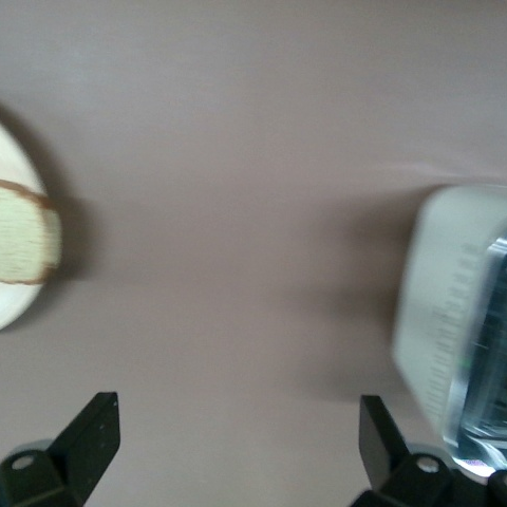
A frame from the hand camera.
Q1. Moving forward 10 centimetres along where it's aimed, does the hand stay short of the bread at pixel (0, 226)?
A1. Yes.

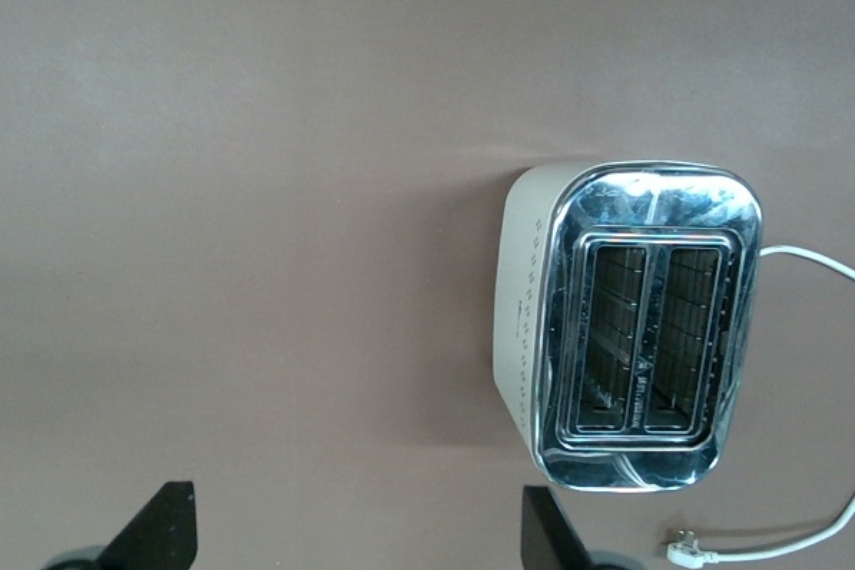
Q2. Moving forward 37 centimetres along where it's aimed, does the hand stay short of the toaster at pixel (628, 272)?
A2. No.

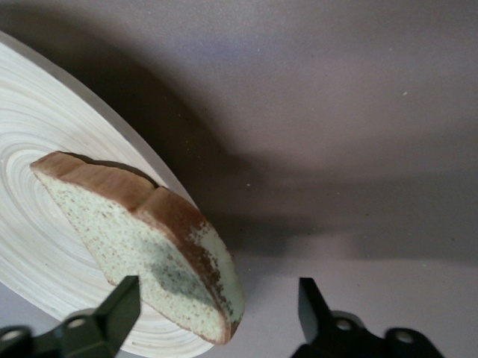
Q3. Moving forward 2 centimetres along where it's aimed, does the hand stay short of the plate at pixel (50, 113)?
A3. No.

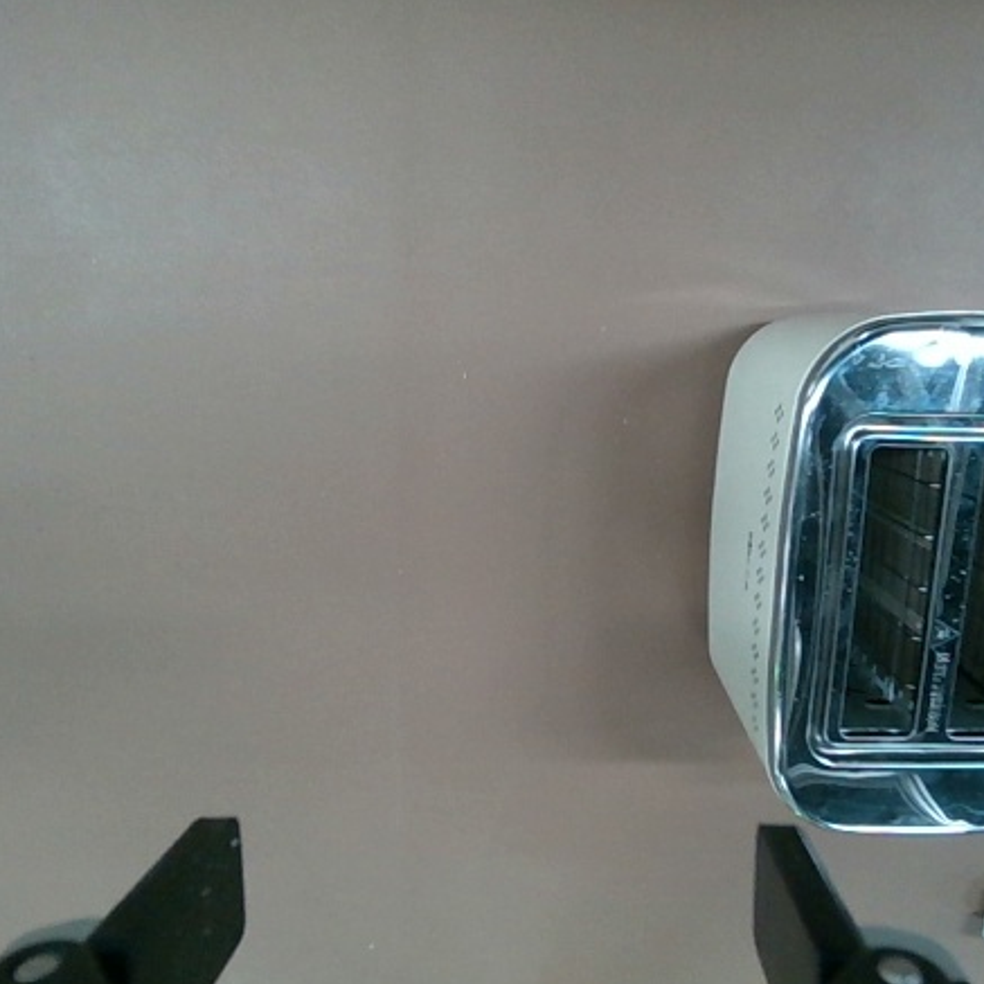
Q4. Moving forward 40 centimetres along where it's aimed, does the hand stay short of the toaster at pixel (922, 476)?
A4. No.

